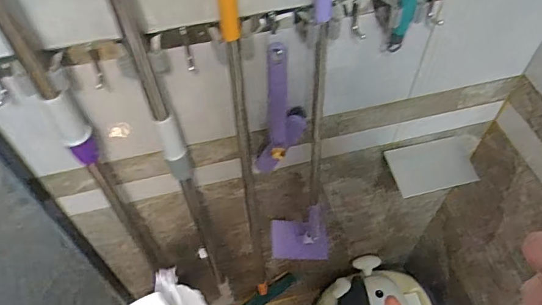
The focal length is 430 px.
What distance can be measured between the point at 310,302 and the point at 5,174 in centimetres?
98.9

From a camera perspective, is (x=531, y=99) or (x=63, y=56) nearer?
(x=63, y=56)

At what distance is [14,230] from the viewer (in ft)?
1.81

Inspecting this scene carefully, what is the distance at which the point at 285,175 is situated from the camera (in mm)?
847

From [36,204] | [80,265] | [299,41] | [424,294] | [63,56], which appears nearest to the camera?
[63,56]

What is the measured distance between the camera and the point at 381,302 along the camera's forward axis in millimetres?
1200

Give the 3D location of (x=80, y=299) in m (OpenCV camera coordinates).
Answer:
(-0.318, 0.247, 0.724)

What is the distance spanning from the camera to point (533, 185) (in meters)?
0.79

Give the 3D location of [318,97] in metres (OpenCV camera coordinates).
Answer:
(0.068, -0.078, 0.611)

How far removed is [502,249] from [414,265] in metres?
0.41

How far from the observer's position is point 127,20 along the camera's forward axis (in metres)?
0.45

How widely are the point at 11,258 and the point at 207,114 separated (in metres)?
0.32

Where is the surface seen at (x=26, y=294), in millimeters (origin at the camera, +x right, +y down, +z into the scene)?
(-310, 181, 548)

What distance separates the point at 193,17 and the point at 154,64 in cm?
7.0

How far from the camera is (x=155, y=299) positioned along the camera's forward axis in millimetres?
447

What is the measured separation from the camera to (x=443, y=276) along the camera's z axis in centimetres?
123.3

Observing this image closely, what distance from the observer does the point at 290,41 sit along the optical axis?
22.10 inches

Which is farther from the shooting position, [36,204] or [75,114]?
[36,204]

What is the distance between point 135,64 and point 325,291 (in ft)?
3.31

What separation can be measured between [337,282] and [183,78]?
898 millimetres

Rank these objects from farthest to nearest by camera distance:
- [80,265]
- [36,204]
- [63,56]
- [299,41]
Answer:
[80,265] → [36,204] → [299,41] → [63,56]

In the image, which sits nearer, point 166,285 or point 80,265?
point 166,285

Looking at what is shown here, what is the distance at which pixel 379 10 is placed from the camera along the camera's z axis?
0.56m
